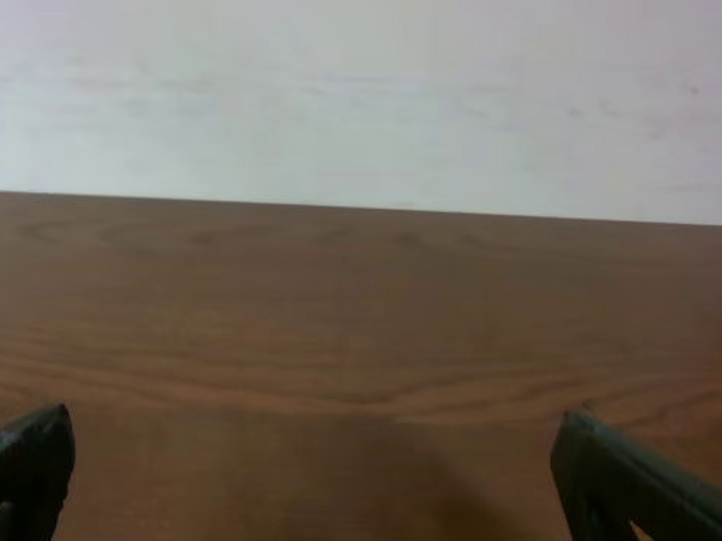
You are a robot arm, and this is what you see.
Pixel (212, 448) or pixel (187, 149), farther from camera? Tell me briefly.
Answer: Pixel (187, 149) is deeper.
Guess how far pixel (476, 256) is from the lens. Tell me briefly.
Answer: About 530 mm.
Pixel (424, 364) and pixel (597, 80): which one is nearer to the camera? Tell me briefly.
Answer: The closer one is pixel (424, 364).
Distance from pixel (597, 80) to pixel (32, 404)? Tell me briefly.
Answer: Looks like 603 mm.
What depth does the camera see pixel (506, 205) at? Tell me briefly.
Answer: Approximately 614 mm.
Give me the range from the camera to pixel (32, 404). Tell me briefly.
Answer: Maybe 302 mm.
